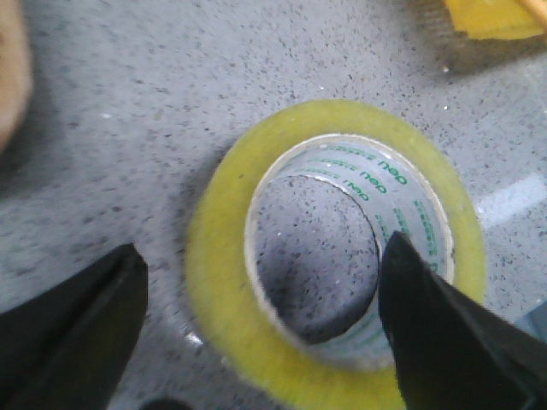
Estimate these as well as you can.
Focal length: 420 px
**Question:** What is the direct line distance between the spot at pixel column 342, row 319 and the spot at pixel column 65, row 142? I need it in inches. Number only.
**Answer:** 5.5

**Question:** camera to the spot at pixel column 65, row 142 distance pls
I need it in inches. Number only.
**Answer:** 6.8

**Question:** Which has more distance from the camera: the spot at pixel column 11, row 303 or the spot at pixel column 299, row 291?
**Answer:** spot at pixel column 299, row 291

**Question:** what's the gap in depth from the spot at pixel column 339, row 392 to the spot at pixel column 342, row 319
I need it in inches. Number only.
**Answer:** 2.3

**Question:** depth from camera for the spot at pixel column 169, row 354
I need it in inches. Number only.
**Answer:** 6.5

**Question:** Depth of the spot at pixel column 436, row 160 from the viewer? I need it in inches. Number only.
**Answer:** 6.7

